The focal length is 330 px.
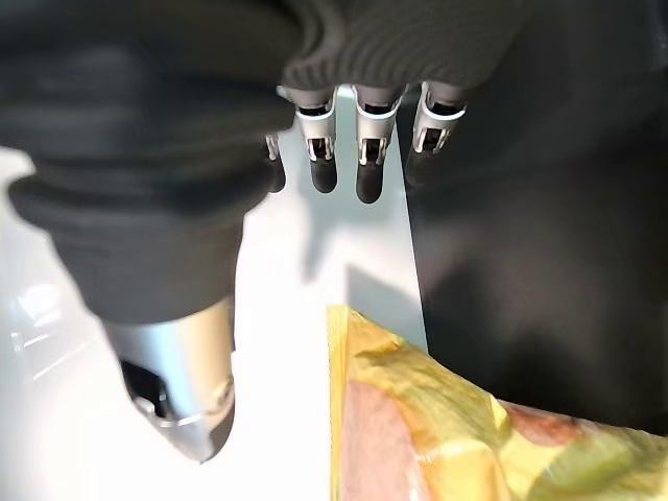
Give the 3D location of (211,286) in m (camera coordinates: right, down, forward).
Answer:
(-0.020, 0.004, 0.062)

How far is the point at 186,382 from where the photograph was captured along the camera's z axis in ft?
0.222

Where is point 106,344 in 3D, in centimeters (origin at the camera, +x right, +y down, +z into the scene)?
(-10.2, 3.8, 16.0)

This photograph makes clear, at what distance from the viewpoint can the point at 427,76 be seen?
0.249 ft

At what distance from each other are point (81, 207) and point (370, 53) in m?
0.057

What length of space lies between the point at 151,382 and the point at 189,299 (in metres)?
0.021

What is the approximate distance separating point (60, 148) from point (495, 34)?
8.0cm

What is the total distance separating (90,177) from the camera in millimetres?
45

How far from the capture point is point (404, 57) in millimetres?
67

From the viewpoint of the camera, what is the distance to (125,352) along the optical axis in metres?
0.063

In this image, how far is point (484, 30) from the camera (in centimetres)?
6.5

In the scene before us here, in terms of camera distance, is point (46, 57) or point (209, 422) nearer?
point (46, 57)

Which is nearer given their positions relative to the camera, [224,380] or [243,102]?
[243,102]

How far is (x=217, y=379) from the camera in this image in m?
0.072

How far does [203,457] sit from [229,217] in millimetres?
63

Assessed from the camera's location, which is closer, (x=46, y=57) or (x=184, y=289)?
(x=46, y=57)

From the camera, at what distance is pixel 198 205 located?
51 mm
